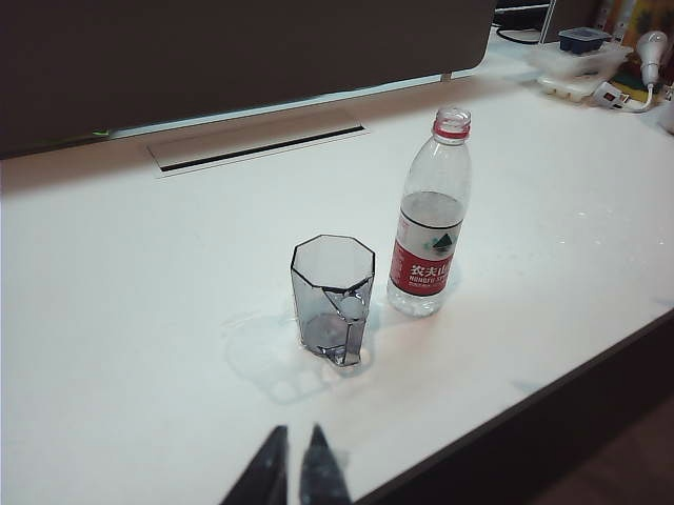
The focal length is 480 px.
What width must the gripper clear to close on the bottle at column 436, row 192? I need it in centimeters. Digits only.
6.2
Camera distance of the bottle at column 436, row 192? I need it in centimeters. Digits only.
44.1
